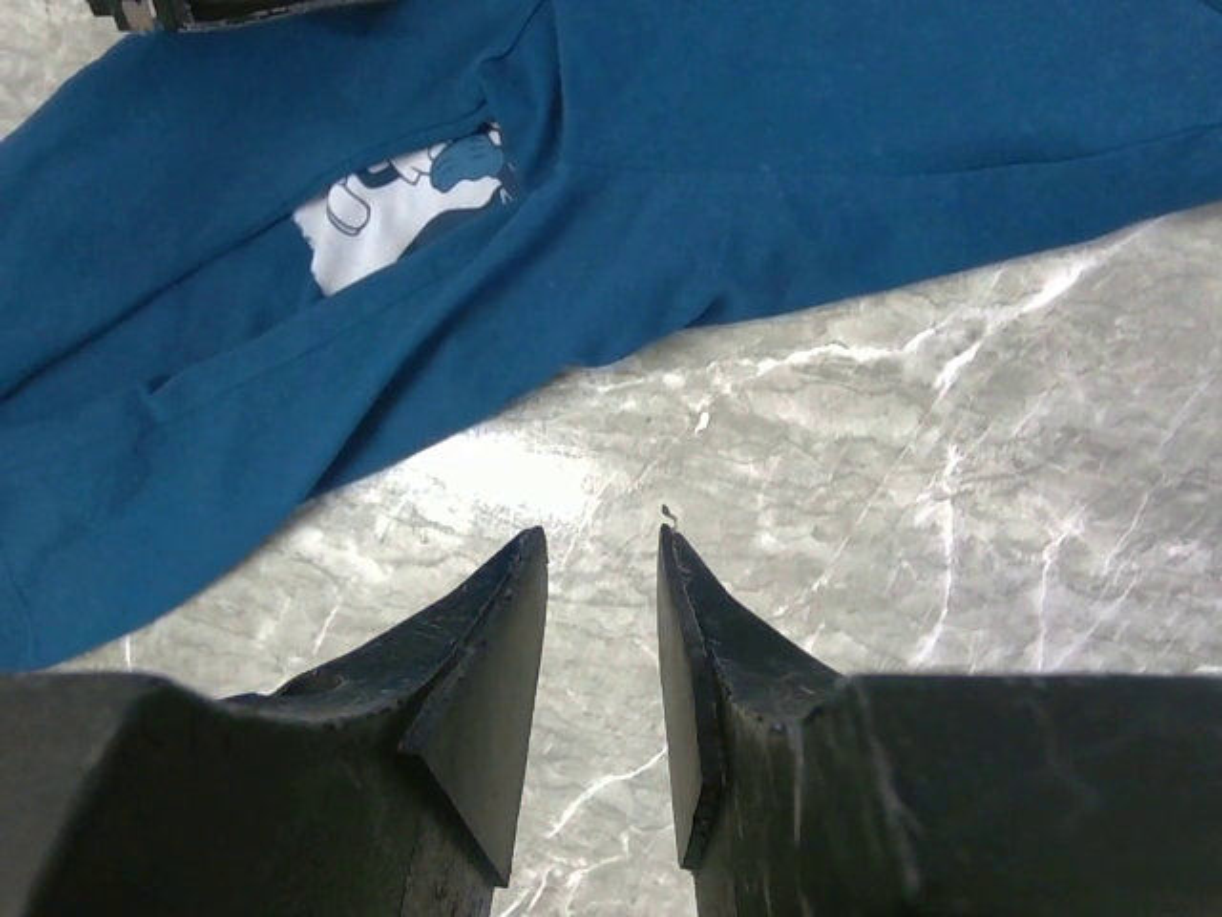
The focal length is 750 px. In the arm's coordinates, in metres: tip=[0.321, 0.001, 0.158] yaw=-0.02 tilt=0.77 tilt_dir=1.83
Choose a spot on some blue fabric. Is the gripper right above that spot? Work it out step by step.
Blue fabric: at (722, 161)
Going straight down, the gripper lands at: (714, 449)
Offset right in the image ≈ 0.004 m
Offset up in the image ≈ 0.103 m
Image right, in the arm's axes = (cos(yaw), sin(yaw)) = (cos(-0.02), sin(-0.02)) = (1.000, -0.020)
Image up, in the arm's axes = (-sin(yaw), cos(yaw)) = (0.020, 1.000)
Move = offset right · image right + offset up · image up = 0.004 · (1.000, -0.020) + 0.103 · (0.020, 1.000) = (0.006, 0.103) m
Target = tip + move = (0.321, 0.001) + (0.006, 0.103) = (0.327, 0.104) m
Length of the move = √(0.006² + 0.103²) = 0.103 m
Lined up (within 0.02 m)? 0.103 ≥ 0.02, so no
